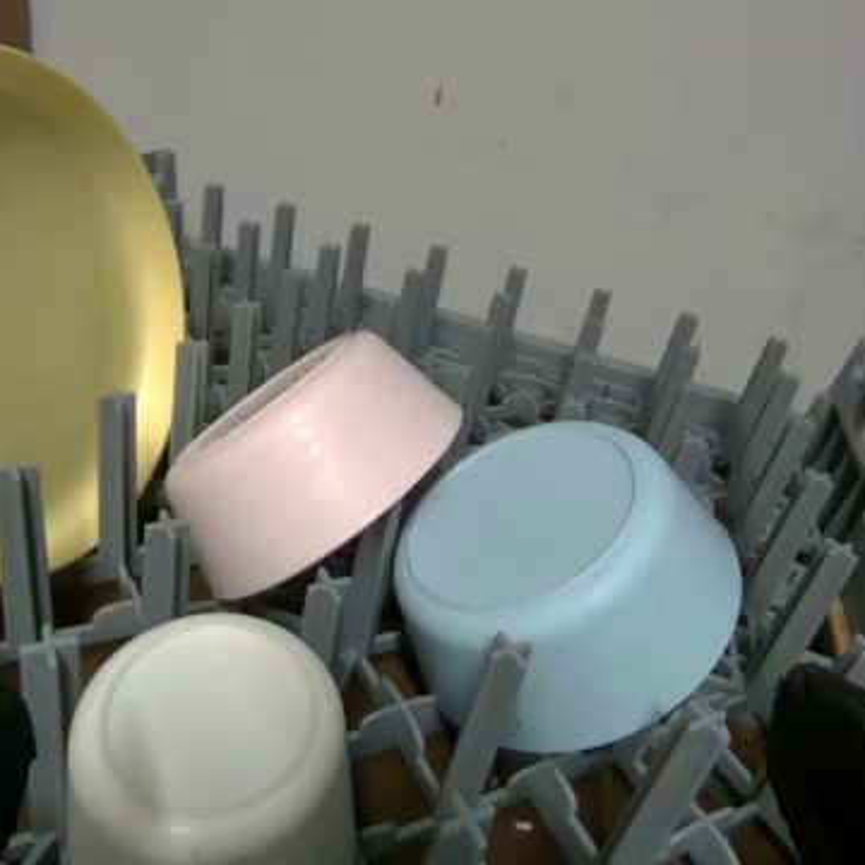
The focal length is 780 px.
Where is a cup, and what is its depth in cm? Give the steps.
Pixel: (215, 734)
Edges: (70, 738), (344, 738)
Size in pixels = 344 - 70 = 274 px
Actual size ≈ 5.6 cm
Distance = focal length × actual size / size in pixels = 780 × 5.6 / 274 = 15.9 cm
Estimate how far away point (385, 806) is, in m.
0.254
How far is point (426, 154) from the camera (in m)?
0.578
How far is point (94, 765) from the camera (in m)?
0.151
